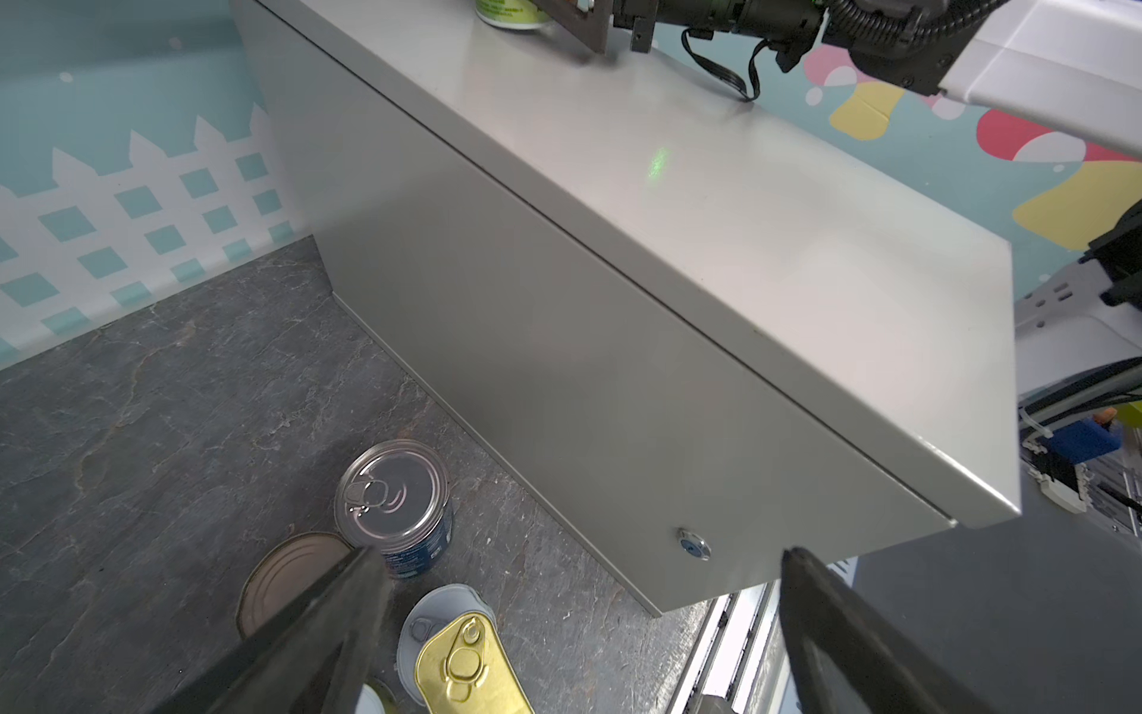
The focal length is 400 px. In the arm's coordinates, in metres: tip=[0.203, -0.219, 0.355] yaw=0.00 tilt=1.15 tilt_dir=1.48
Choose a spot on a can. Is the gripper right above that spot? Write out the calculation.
Can: at (390, 504)
Where the gripper would land: (508, 648)
Error right in the picture: about -0.102 m
Error up in the picture: about 0.088 m
Picture right, in the arm's axes = (cos(yaw), sin(yaw)) = (cos(0.00), sin(0.00)) = (1.000, 0.000)
Picture up, in the arm's axes = (-sin(yaw), cos(yaw)) = (0.000, 1.000)
Move = error right * picture right + error up * picture up = -0.102 * (1.000, 0.000) + 0.088 * (0.000, 1.000) = (-0.102, 0.088) m
Goal = tip + move = (0.203, -0.219) + (-0.102, 0.088) = (0.101, -0.131) m
Distance to move = sqrt((-0.102)^2 + 0.088^2) = 0.135 m
Lined up (within 0.02 m)? 0.135 >= 0.02, so no
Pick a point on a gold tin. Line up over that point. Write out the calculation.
Gold tin: at (466, 678)
Where the gripper would land: (508, 648)
Error right in the picture: about -0.026 m
Error up in the picture: about -0.015 m
Picture right, in the arm's axes = (cos(yaw), sin(yaw)) = (cos(0.00), sin(0.00)) = (1.000, 0.000)
Picture up, in the arm's axes = (-sin(yaw), cos(yaw)) = (0.000, 1.000)
Move = error right * picture right + error up * picture up = -0.026 * (1.000, 0.000) + (-0.015) * (0.000, 1.000) = (-0.026, -0.015) m
Goal = tip + move = (0.203, -0.219) + (-0.026, -0.015) = (0.177, -0.234) m
Distance to move = sqrt((-0.026)^2 + (-0.015)^2) = 0.030 m
Lined up before moving (within 0.02 m)? 0.030 >= 0.02, so no
